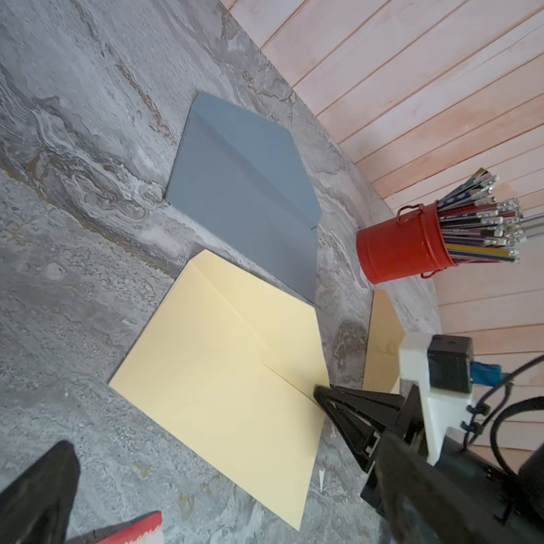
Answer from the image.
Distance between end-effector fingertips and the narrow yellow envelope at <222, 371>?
15.6 centimetres
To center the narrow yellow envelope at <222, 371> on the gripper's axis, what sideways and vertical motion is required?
left: 0.5 centimetres, then down: 8.8 centimetres
